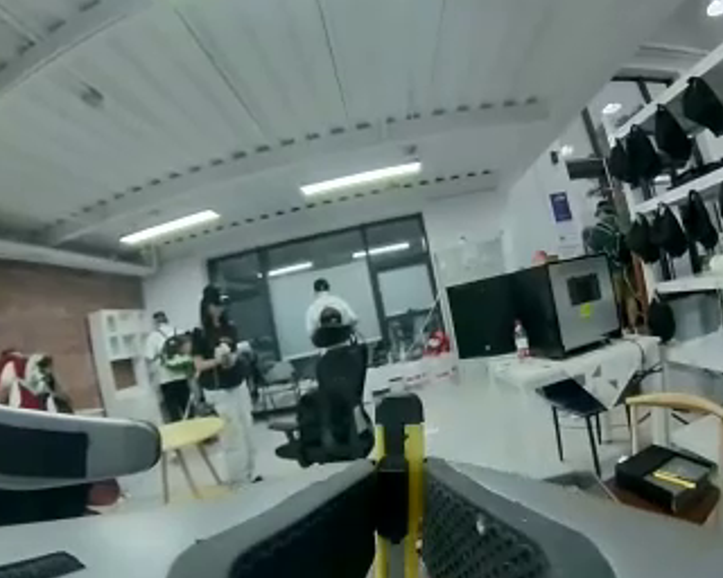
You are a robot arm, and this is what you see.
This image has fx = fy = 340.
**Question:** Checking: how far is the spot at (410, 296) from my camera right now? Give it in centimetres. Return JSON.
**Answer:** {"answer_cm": 481.3}

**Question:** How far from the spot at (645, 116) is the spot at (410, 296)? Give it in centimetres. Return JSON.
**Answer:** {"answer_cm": 380.2}

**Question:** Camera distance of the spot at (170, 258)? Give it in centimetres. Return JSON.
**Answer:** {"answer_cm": 494.6}

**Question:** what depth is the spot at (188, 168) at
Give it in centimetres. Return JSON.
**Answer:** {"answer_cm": 308.7}

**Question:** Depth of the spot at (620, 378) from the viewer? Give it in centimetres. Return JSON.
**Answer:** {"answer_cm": 128.8}

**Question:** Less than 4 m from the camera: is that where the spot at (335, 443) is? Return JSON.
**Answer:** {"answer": true}

